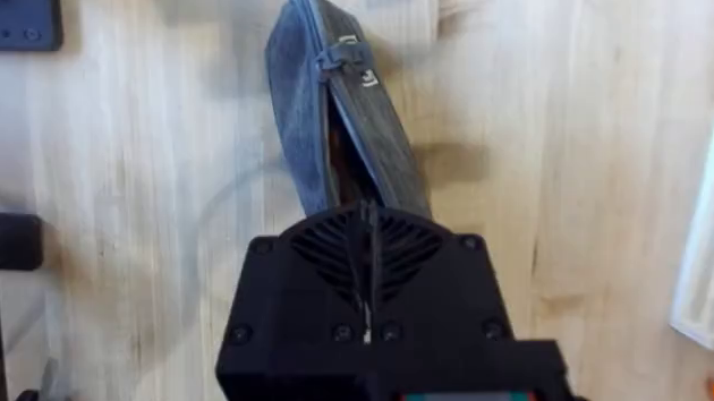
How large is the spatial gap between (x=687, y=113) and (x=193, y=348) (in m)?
0.463

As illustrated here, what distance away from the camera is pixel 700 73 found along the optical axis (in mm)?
339

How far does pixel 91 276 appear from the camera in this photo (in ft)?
1.147

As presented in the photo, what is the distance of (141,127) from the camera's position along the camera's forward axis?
335 millimetres

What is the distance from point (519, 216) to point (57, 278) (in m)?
0.390

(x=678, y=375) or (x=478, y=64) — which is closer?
(x=478, y=64)

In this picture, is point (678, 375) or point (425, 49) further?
point (678, 375)

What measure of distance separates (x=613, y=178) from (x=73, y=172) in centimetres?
44.7

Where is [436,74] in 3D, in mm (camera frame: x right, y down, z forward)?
(65, -102, 333)

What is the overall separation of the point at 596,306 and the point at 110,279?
1.377 feet

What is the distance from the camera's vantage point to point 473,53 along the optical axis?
0.331 metres

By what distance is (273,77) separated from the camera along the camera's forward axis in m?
0.295

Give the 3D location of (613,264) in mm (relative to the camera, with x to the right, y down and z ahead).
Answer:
(224, 56, 358)

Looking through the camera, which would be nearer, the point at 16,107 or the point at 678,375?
the point at 16,107

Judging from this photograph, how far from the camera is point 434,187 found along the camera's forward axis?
344 mm

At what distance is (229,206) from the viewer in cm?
34.4

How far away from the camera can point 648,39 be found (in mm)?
333

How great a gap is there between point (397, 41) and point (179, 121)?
0.611 ft

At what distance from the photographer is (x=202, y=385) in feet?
1.192

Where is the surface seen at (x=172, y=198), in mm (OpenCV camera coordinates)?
(-151, -1, 342)

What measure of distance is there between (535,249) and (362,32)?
23.0 centimetres
